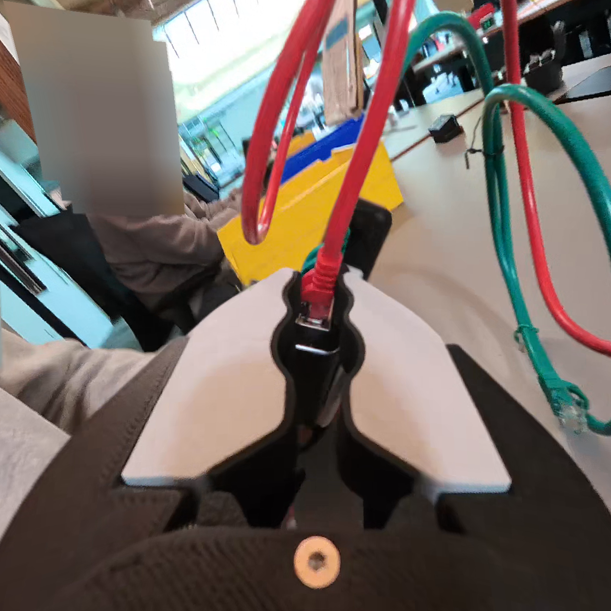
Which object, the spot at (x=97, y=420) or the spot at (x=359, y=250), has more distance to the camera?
spot at (x=359, y=250)
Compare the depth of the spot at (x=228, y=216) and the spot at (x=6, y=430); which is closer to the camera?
spot at (x=6, y=430)
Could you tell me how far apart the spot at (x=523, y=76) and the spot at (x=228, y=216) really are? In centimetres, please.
79
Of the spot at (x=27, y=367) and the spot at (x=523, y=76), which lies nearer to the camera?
spot at (x=27, y=367)
